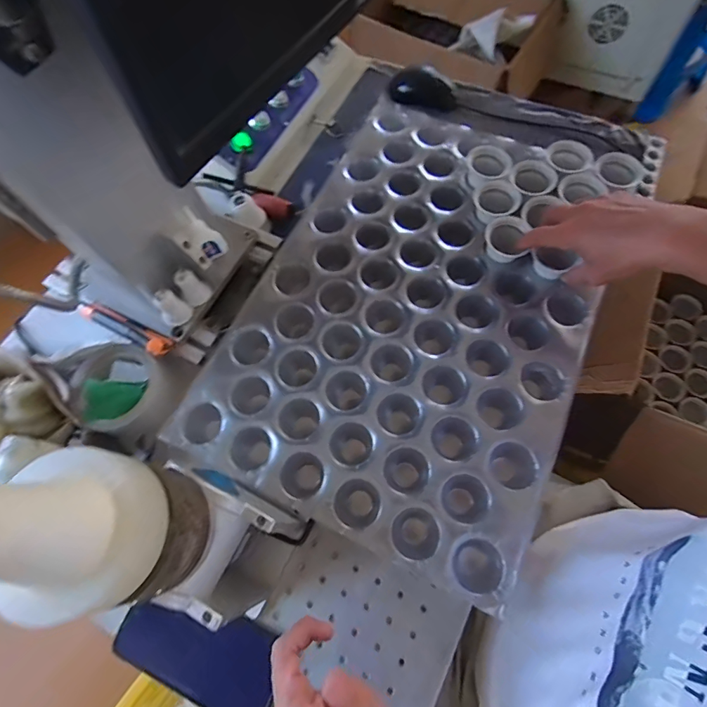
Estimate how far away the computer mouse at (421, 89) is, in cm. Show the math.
Edges: (387, 86), (456, 98)
True size ≈ 11.0 cm
Size in pixels = sqrt((456 - 387)^2 + (98 - 86)^2) = 70 px
Focal length ≈ 420 px
Depth = focal length * true size / size in pixels = 420 * 11.0 / 70 = 66.0 cm
